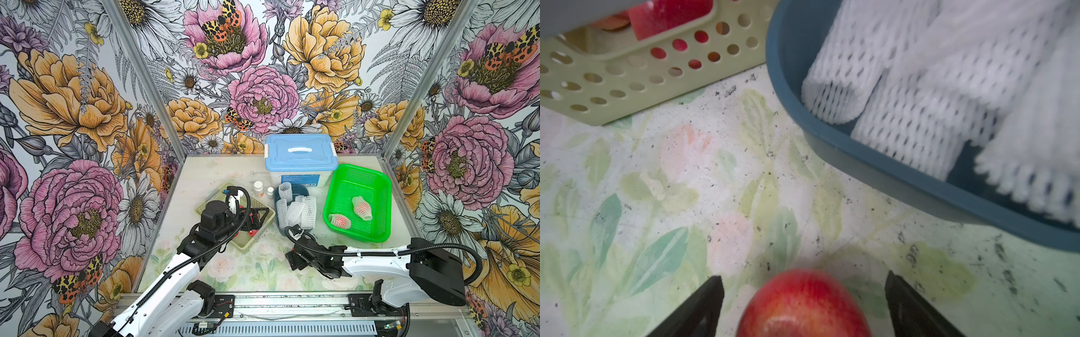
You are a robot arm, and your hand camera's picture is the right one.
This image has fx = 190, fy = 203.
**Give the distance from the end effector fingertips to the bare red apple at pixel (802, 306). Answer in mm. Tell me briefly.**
It measures 16 millimeters.

